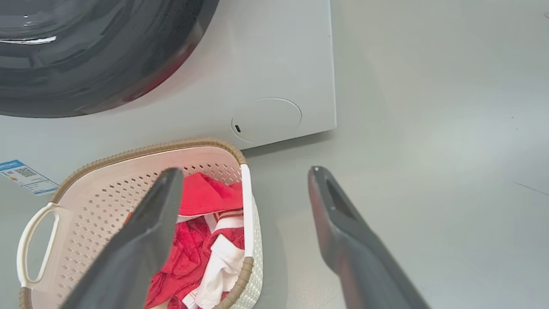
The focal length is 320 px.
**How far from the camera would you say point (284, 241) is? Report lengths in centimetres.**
48.1 centimetres

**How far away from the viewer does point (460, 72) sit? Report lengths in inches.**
23.6 inches

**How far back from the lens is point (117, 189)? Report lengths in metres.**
0.495 metres

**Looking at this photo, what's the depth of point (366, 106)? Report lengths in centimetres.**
60.2 centimetres

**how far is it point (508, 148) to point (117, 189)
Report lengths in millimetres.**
610 millimetres

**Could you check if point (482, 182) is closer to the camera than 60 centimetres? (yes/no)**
Yes

